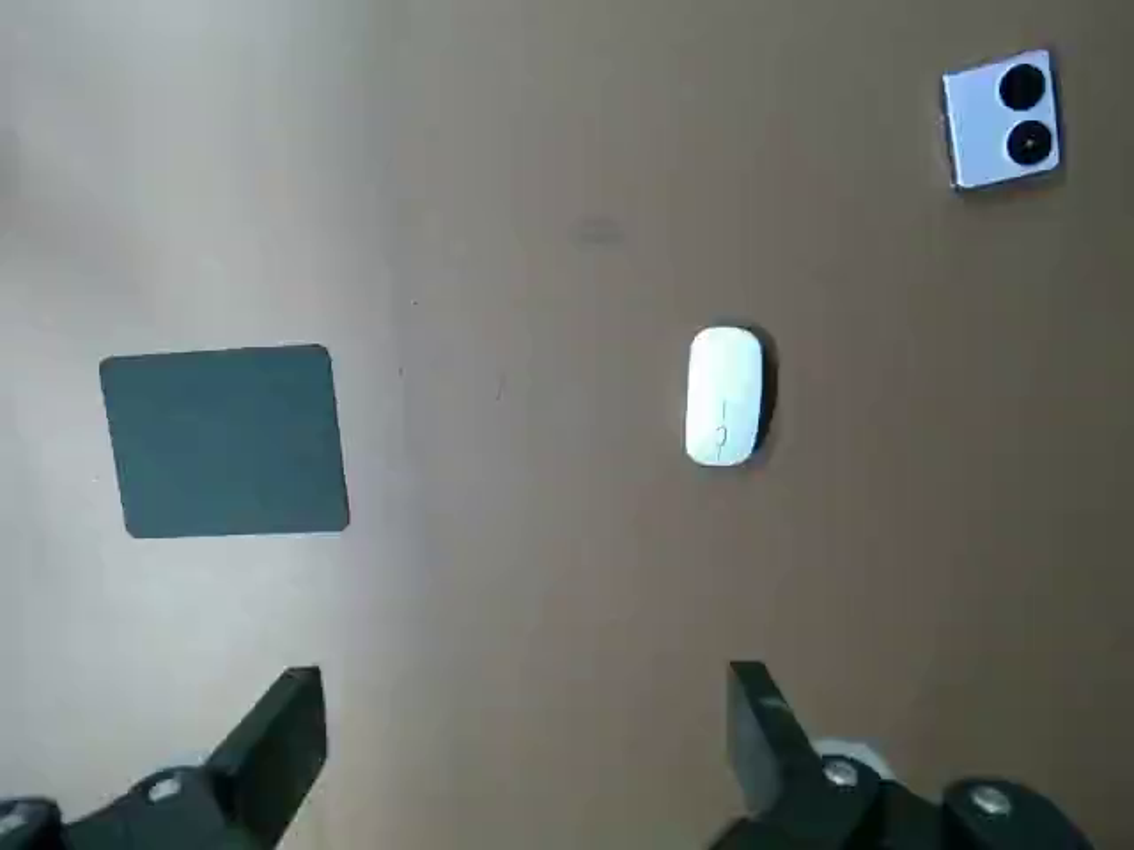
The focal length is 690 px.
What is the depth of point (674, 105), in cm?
52.8
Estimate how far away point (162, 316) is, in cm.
57.8
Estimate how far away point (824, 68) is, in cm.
51.7
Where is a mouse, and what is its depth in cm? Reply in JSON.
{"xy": [725, 395], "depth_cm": 54.2}
